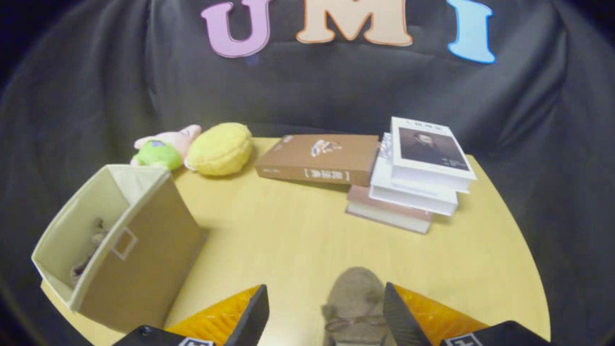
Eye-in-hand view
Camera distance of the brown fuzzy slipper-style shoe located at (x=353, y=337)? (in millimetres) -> 183 mm
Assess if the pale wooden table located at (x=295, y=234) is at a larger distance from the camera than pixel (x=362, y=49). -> No
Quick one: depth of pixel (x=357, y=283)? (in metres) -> 0.254 m
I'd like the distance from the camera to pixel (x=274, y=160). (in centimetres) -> 54.5 cm
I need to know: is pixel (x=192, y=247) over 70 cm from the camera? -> No
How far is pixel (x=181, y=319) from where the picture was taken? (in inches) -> 10.2 in
